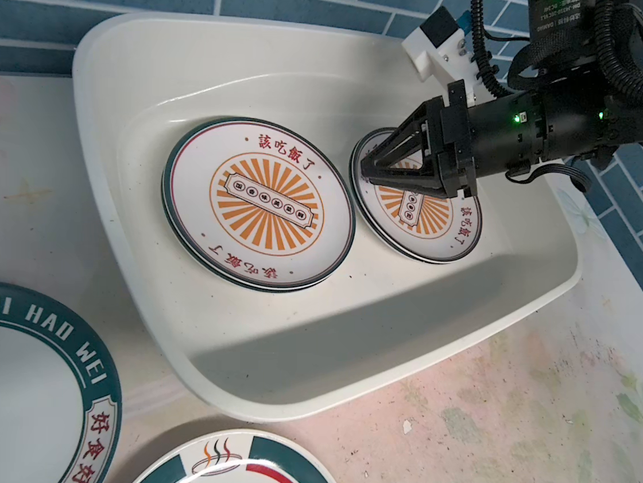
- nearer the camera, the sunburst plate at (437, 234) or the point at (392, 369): the point at (392, 369)
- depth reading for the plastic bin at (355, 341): 36.5 cm
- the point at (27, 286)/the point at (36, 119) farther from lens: the point at (36, 119)
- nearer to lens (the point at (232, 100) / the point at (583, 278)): the point at (232, 100)
